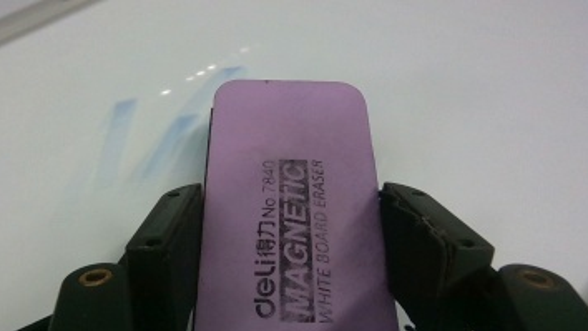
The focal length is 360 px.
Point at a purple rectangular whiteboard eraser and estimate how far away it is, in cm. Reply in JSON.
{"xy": [298, 330], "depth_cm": 7.9}
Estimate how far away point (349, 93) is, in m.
0.110
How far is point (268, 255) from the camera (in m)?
0.086
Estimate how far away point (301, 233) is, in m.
0.088
